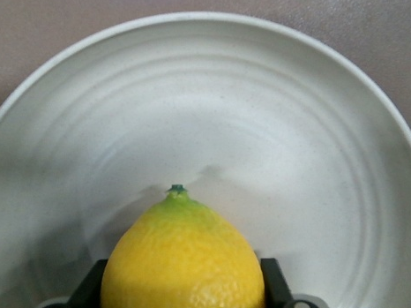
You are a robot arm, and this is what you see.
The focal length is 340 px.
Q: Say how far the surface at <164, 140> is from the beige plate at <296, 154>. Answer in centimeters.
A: Straight line: 6.0 cm.
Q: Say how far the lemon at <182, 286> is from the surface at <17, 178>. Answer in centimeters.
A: Straight line: 8.5 cm.
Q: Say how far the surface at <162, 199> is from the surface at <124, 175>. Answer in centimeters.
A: Straight line: 2.0 cm.
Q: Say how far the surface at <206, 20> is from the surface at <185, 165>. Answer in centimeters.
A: Straight line: 6.2 cm.
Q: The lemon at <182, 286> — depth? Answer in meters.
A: About 0.110 m.
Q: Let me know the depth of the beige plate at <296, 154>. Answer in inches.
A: 6.0 in or so.
